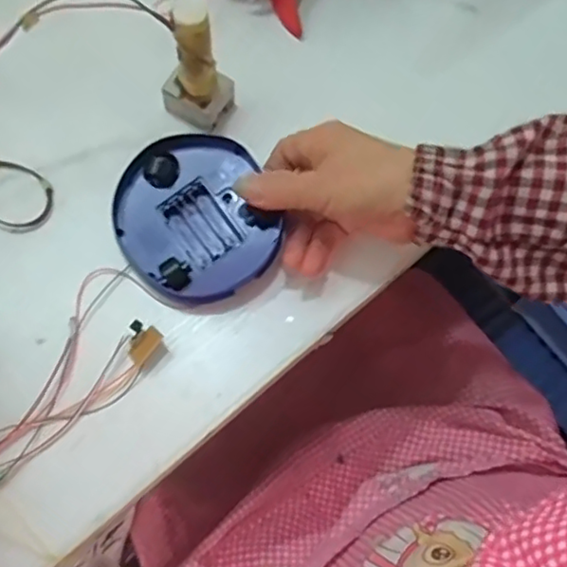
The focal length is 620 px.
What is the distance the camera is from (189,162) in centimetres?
42.3

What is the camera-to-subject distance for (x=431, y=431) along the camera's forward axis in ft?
1.84

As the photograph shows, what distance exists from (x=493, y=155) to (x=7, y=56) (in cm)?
33.9

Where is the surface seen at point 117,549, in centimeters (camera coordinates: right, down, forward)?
(-15.3, 24.5, 54.3)

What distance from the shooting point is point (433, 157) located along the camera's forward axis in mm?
352

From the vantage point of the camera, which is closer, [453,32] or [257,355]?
[257,355]

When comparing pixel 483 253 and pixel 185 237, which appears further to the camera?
pixel 185 237

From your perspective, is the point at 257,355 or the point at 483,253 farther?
the point at 257,355

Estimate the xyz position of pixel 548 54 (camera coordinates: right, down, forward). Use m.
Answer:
(0.213, -0.183, 0.522)

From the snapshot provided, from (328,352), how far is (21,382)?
30.0 centimetres

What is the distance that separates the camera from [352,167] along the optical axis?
372mm

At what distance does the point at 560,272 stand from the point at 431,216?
9.0 centimetres

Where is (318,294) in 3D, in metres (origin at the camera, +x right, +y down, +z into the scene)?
(0.023, 0.008, 0.421)

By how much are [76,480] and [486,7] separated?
0.47 metres

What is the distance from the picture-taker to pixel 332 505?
0.56 metres

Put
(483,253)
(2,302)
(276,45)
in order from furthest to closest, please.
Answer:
(276,45), (2,302), (483,253)

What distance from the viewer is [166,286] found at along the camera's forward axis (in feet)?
1.30

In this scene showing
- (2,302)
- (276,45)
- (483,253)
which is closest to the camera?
(483,253)

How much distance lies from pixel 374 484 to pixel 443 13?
385 mm

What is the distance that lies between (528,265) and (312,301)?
0.448ft

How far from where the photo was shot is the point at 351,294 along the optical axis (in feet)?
1.39

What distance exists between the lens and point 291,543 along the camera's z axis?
51.4cm

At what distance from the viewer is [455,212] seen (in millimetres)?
354
